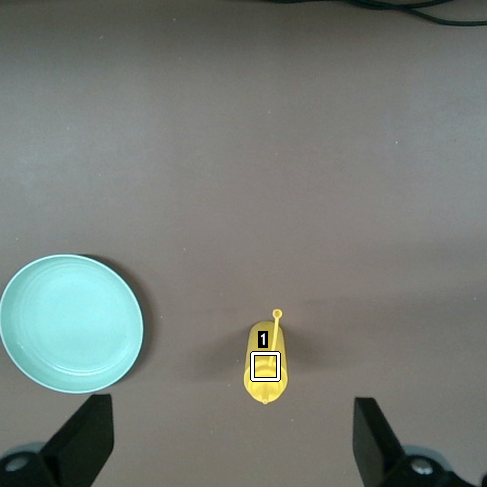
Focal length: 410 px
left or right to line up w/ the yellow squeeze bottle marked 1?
Right

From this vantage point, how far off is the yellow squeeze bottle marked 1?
0.447 m

